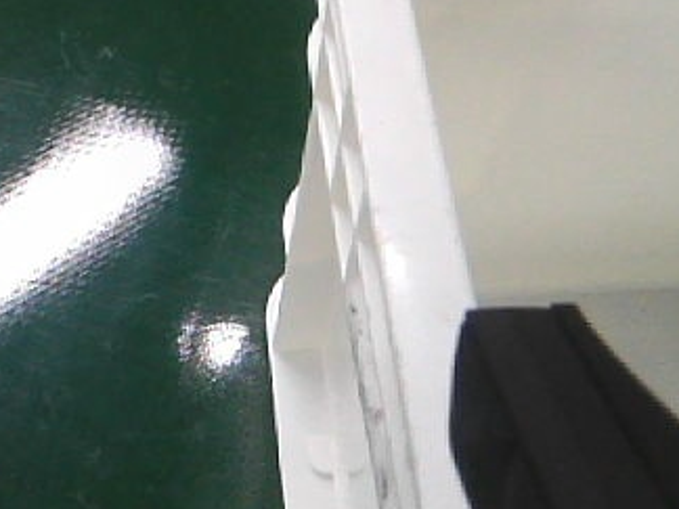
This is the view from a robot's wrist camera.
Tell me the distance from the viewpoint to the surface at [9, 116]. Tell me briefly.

Somewhere near 0.432 meters.

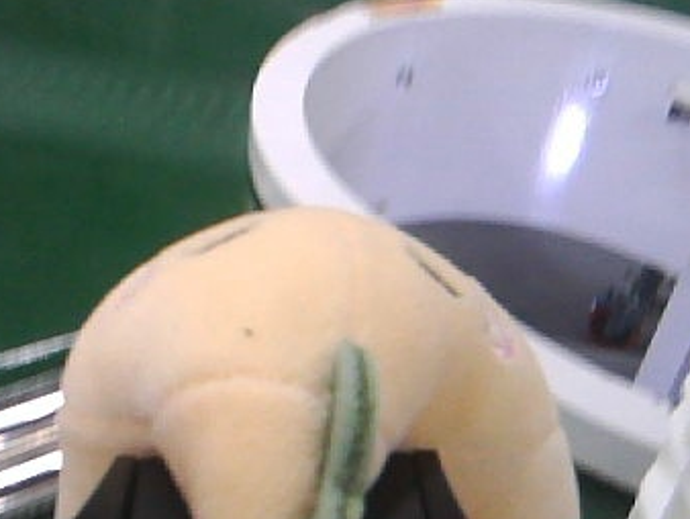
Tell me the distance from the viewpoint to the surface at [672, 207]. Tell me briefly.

Somewhere near 1.048 meters.

